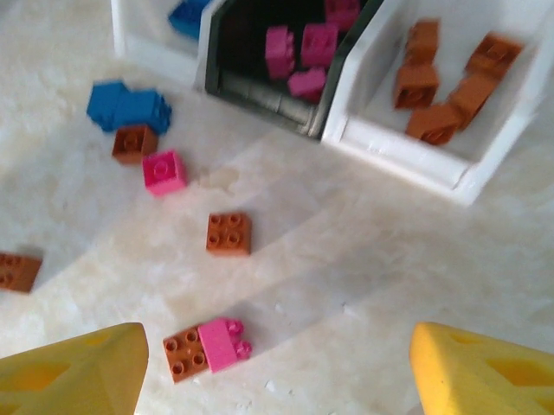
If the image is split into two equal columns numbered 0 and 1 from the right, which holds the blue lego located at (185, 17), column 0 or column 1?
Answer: Column 1.
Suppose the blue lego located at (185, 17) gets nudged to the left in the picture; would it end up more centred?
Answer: No.
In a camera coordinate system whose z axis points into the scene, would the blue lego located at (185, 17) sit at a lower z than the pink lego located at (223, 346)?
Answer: No.
